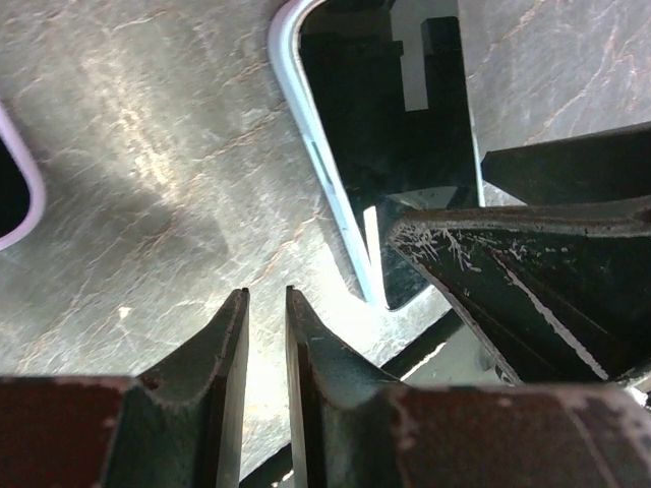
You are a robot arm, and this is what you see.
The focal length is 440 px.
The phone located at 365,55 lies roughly 4 in from the fingertips.
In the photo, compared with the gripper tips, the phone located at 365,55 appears higher.
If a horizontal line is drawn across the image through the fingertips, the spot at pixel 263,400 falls below it.
